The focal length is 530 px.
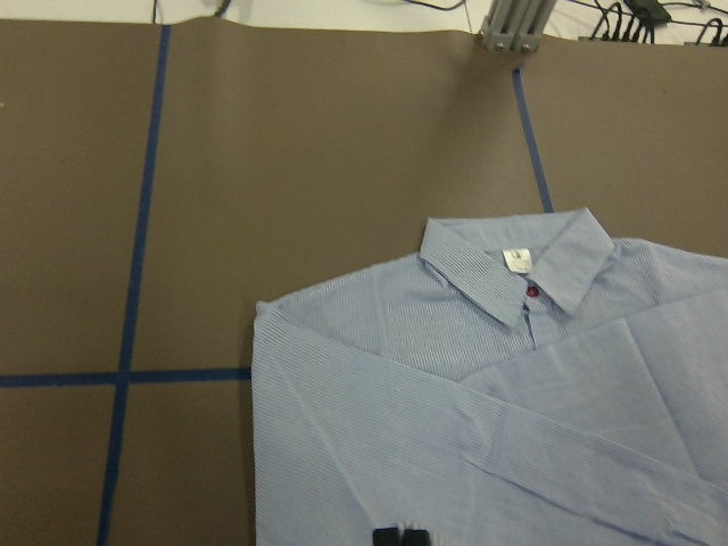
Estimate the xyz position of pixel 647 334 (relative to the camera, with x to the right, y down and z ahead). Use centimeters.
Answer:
(25.7, 5.3, 47.9)

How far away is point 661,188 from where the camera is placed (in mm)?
554

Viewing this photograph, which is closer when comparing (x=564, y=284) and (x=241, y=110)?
(x=564, y=284)

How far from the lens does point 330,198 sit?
19.81 inches

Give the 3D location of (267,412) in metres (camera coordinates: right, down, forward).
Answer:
(-0.076, 0.107, 0.415)

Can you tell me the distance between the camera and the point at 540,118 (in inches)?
22.61

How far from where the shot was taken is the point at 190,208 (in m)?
0.482

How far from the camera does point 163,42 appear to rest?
556mm

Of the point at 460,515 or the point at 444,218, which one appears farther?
the point at 444,218

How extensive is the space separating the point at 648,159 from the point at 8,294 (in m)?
0.629

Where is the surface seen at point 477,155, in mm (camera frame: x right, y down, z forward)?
(116, -124, 544)

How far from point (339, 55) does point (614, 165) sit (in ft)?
1.044

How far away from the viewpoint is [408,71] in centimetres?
58.1

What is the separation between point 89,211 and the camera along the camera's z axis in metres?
0.469

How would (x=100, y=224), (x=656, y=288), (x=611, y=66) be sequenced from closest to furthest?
(x=100, y=224) → (x=656, y=288) → (x=611, y=66)

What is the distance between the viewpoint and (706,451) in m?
0.442

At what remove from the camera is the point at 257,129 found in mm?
526

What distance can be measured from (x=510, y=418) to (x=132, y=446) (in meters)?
0.297

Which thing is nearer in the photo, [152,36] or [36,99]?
[36,99]

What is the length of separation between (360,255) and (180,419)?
0.666 feet

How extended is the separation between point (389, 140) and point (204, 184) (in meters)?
0.188

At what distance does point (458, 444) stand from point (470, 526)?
0.060 m

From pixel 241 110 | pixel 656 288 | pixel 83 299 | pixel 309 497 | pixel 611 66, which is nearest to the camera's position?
pixel 309 497
